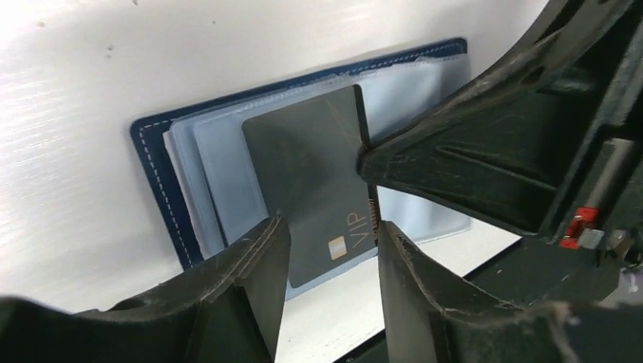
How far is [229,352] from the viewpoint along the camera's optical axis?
7.8cm

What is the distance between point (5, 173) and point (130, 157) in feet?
0.122

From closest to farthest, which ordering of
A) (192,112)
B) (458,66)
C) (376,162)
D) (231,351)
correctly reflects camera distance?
1. (231,351)
2. (192,112)
3. (376,162)
4. (458,66)

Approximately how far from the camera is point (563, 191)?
15.2 cm

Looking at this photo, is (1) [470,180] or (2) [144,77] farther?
(1) [470,180]

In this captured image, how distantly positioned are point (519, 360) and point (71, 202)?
15.8cm

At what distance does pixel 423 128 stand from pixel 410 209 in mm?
67

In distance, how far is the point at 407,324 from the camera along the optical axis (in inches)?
2.70

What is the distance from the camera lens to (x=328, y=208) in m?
0.194

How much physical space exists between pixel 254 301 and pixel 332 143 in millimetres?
102

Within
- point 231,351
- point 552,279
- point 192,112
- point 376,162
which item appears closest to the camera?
point 231,351

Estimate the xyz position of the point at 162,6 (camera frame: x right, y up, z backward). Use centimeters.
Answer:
(-5.4, 6.1, -14.4)

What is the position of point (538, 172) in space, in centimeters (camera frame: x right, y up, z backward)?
(8.7, 0.3, -16.0)

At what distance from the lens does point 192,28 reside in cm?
15.1

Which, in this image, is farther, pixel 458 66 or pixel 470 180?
pixel 458 66

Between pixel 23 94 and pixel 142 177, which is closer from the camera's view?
pixel 23 94

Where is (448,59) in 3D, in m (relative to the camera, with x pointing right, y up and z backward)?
(0.066, 0.063, -0.208)

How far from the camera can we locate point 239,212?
0.176m

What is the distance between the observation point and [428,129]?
6.53 inches

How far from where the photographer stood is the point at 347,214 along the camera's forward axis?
200mm

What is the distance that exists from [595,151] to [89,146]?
0.178m

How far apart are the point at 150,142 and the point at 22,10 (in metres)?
0.054

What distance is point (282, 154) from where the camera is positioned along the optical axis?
0.175 metres
